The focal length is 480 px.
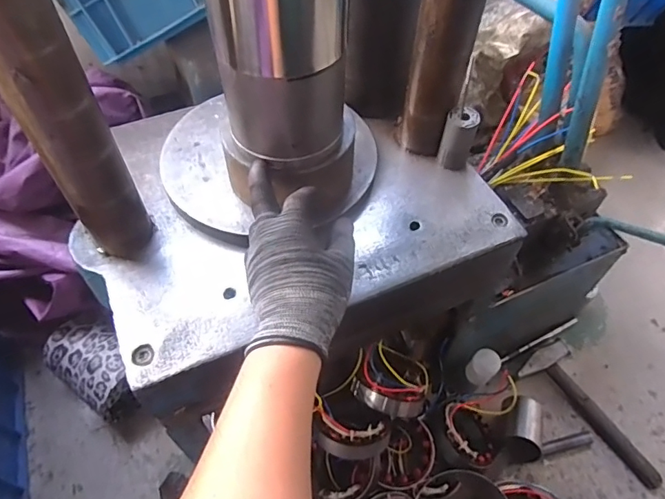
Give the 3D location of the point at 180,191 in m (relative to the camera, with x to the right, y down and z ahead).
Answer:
(-0.178, -0.067, 0.563)

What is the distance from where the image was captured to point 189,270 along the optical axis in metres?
0.533

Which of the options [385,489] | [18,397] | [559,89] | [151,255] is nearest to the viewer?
[151,255]

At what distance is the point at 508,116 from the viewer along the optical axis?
0.732m

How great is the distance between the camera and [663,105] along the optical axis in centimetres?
130.8

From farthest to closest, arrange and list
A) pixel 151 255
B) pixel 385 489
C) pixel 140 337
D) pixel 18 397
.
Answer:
pixel 18 397 → pixel 385 489 → pixel 151 255 → pixel 140 337

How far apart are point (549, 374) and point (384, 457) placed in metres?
0.356

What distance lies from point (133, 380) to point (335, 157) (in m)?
0.298

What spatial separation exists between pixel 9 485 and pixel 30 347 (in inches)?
10.00

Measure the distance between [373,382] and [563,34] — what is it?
54.2 centimetres

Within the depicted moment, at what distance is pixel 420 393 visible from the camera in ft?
2.491

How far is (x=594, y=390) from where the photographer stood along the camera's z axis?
0.907m

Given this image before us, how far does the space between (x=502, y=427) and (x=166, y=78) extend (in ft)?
3.191

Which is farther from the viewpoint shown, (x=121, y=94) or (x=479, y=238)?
(x=121, y=94)

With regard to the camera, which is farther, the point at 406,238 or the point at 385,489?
the point at 385,489

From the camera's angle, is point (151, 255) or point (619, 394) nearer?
point (151, 255)

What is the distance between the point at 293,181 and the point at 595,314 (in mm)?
794

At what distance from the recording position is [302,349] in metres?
0.375

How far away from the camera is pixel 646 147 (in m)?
1.331

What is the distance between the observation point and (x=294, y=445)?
0.338 metres

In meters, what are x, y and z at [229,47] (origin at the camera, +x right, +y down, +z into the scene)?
(-0.087, -0.170, 0.405)

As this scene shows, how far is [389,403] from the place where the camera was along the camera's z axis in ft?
2.468

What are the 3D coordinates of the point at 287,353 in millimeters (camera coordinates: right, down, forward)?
(-34, 80, 367)
